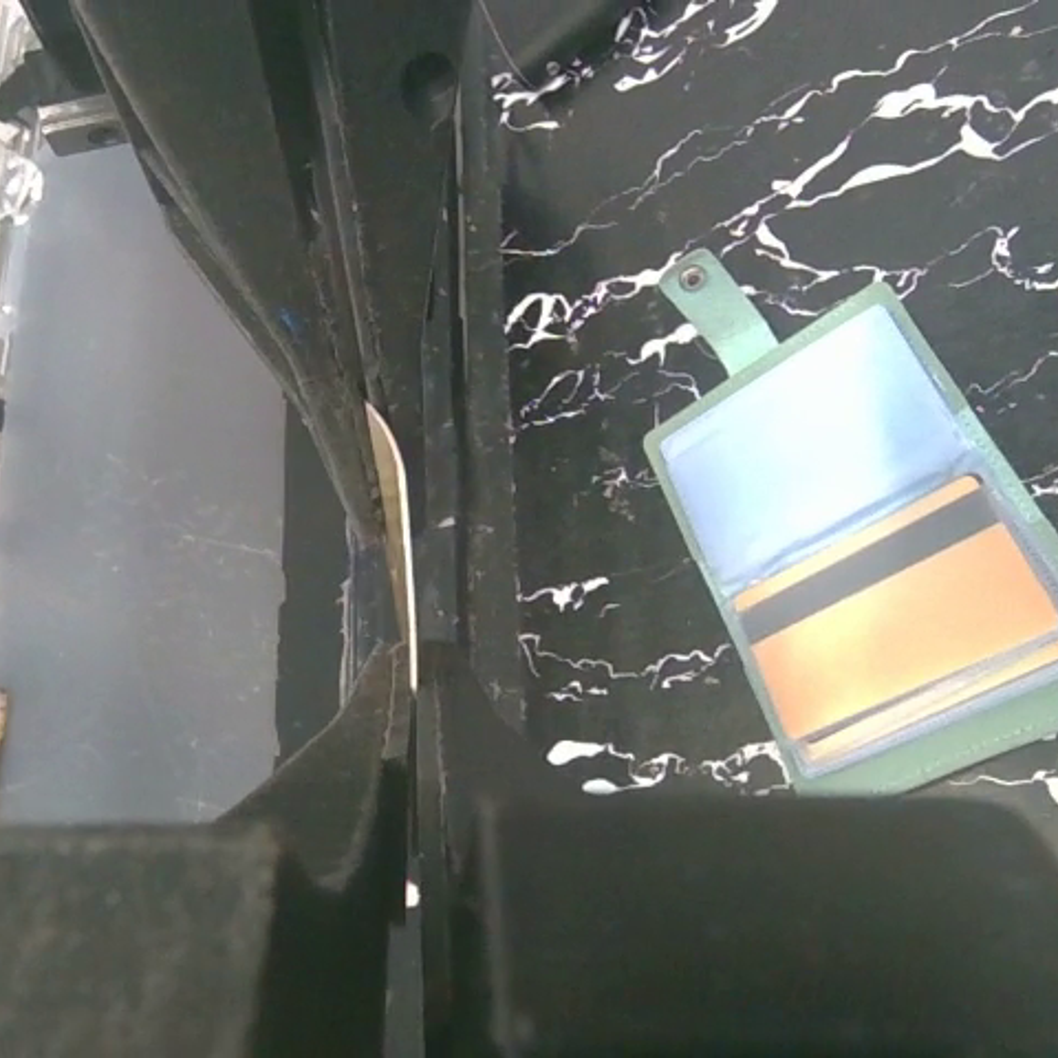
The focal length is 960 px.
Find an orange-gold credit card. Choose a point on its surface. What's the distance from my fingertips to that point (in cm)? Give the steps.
Where the fingertips would meet: pixel (380, 652), depth ≈ 14.9 cm
Orange-gold credit card: pixel (920, 600), depth ≈ 29.2 cm
Ahead = object depth − fingertip depth = 29.2 − 14.9 = 14.3 cm
Right of the fingertips ≈ 15.8 cm
Down from the fingertips ≈ 0.1 cm
Total distance = √(ahead² + right² + down²) = √(14.3² + 15.8² + 0.1²) = 21.3 cm
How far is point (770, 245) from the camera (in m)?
0.37
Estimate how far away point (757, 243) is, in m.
0.38
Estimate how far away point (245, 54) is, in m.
0.12
